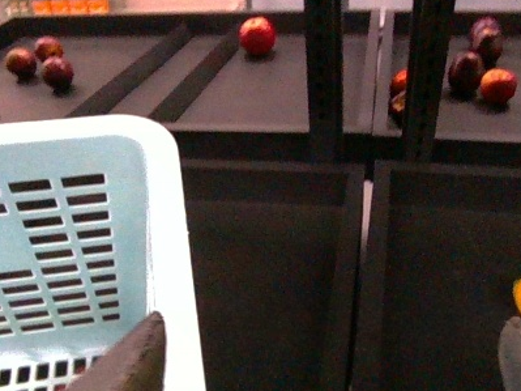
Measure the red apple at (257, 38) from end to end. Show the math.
Real size: about 10.0 cm
Endpoints: (257, 17), (257, 55)
Apparent size = 55 - 17 = 38 px
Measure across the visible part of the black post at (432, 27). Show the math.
Real size: about 5.6 cm
Endpoints: (412, 26), (451, 29)
Apparent size = sqrt((451 - 412)^2 + (29 - 26)^2) = 39 px
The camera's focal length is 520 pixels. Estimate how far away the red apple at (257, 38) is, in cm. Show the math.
Depth = focal length * real size / apparent size = 520 * 10.0 / 38 = 136.8 cm
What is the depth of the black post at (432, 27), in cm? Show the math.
Depth = focal length * real size / apparent size = 520 * 5.6 / 39 = 74.7 cm
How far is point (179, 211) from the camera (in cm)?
27.1
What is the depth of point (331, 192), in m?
0.826
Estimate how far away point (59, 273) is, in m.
0.372
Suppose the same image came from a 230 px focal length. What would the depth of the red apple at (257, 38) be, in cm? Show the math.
Depth = focal length * real size / apparent size = 230 * 10.0 / 38 = 60.5 cm
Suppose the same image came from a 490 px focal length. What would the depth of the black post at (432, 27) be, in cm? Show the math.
Depth = focal length * real size / apparent size = 490 * 5.6 / 39 = 70.4 cm
